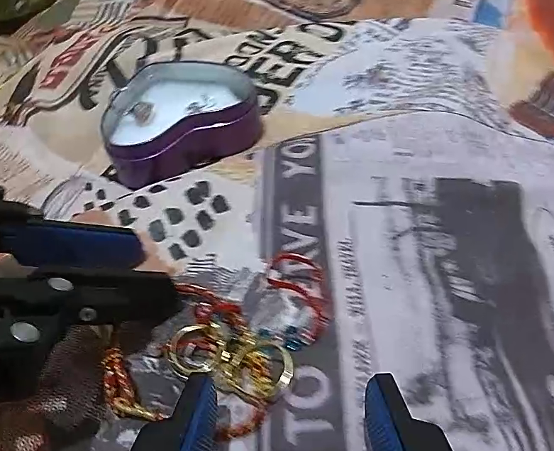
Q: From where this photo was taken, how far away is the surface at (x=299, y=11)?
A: 52.7 centimeters
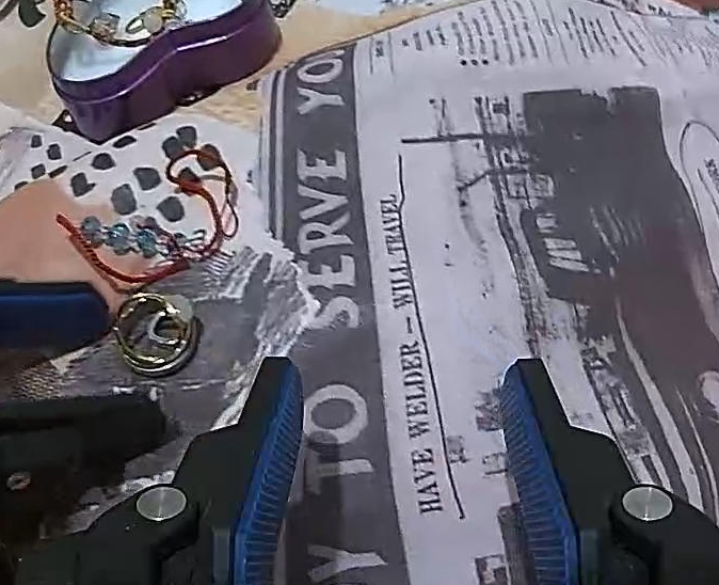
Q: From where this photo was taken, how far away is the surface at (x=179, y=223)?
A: 19.5 centimeters
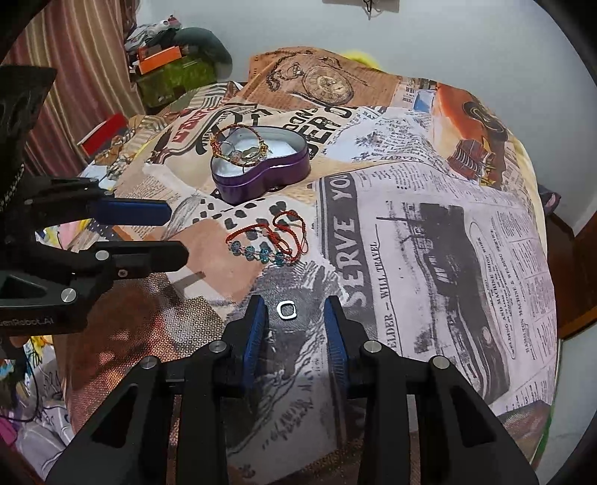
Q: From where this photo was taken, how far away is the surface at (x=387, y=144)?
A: 25.0 centimeters
